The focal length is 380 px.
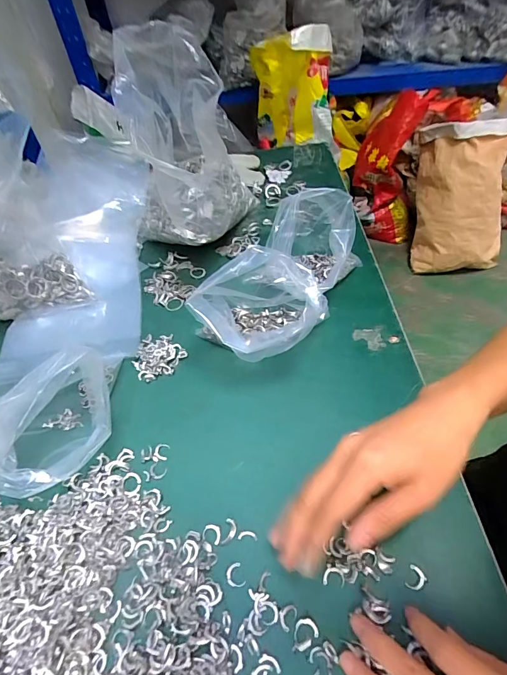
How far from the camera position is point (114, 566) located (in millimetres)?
268

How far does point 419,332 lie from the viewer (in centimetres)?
134.8

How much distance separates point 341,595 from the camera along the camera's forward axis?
0.248 metres

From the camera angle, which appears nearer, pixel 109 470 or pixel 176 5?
pixel 109 470

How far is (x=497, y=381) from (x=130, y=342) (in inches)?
13.59

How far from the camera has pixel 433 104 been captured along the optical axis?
1529mm

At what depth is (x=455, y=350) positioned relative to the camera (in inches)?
50.25

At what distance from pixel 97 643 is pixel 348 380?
277 mm

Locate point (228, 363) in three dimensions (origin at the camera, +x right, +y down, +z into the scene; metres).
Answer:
(-0.025, 0.027, 0.379)

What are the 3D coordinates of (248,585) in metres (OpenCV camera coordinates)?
(-0.003, 0.172, 0.257)

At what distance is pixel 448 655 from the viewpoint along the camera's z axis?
0.635ft

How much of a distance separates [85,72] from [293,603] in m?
1.920

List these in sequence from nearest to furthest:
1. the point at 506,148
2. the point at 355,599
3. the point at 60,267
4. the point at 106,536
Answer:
1. the point at 355,599
2. the point at 106,536
3. the point at 60,267
4. the point at 506,148

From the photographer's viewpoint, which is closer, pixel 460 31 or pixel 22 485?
pixel 22 485

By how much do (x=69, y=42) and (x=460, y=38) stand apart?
1484 millimetres

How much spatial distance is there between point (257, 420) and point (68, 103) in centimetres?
174.1

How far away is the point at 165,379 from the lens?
0.382 meters

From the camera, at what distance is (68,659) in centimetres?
23.4

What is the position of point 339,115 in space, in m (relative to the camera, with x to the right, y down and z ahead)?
(0.372, -0.949, 1.650)

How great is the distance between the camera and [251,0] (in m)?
1.509

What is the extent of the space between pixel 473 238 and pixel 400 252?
0.331m

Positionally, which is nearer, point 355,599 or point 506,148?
point 355,599

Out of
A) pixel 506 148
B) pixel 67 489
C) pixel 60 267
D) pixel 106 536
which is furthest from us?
pixel 506 148
